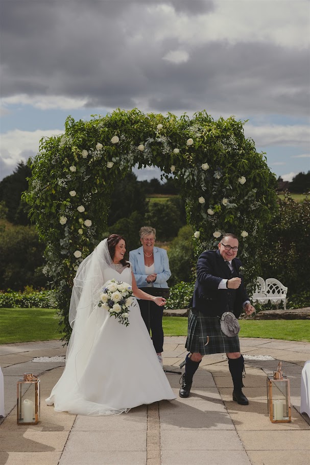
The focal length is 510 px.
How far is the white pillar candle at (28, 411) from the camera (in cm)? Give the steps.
Endpoints: (28, 399), (28, 423)
Real size ≈ 22.5 cm
Size in pixels = 423 − 399 = 24 px
Depth = focal length × real size / size in pixels = 510 × 22.5 / 24 = 478.1 cm
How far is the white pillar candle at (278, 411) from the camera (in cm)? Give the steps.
Endpoints: (278, 399), (278, 420)
Real size ≈ 19.5 cm
Size in pixels = 420 − 399 = 21 px
Depth = focal length × real size / size in pixels = 510 × 19.5 / 21 = 473.6 cm
